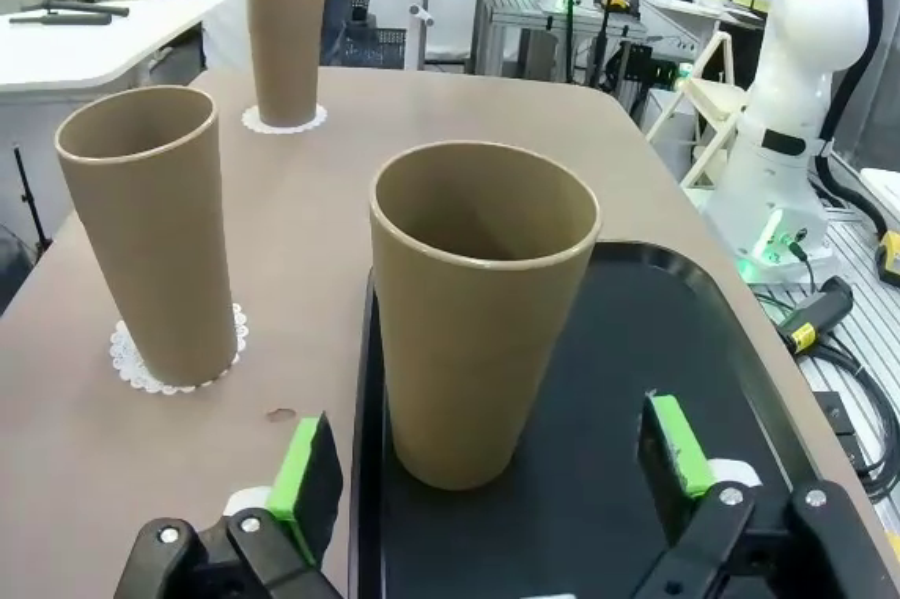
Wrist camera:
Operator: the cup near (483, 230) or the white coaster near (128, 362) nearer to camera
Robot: the cup
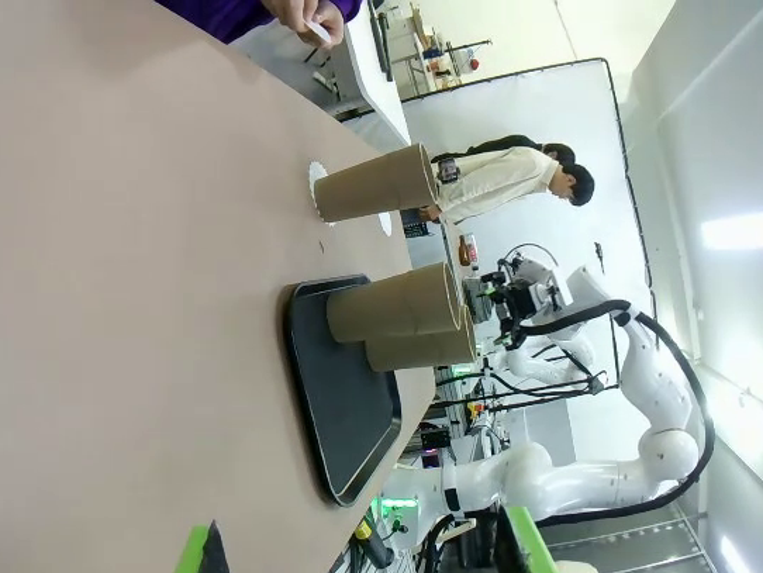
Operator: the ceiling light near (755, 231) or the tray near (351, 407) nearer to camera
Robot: the tray
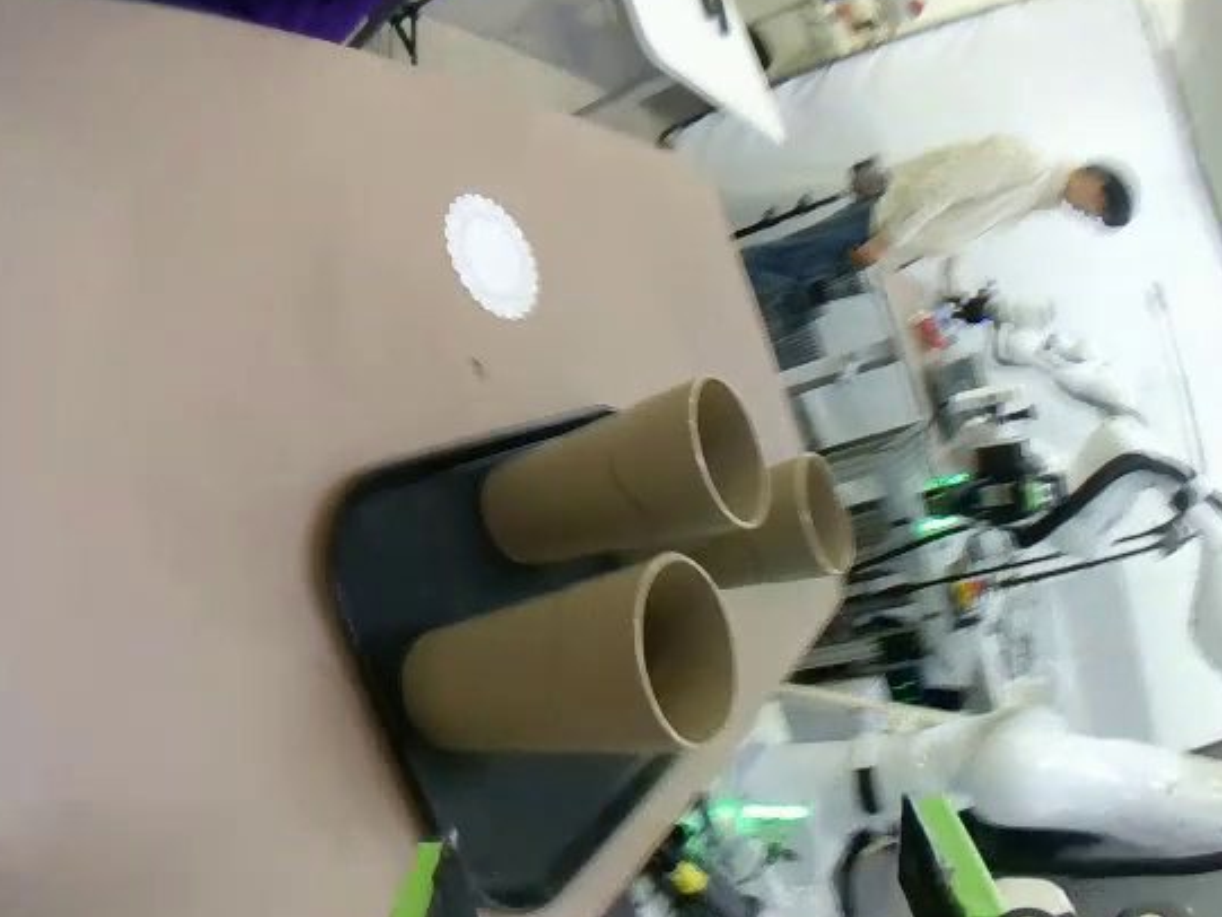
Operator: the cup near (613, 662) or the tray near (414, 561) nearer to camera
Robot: the cup
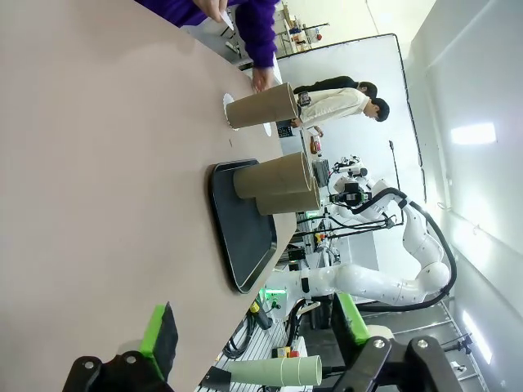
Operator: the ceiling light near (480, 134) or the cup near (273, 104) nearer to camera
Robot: the cup
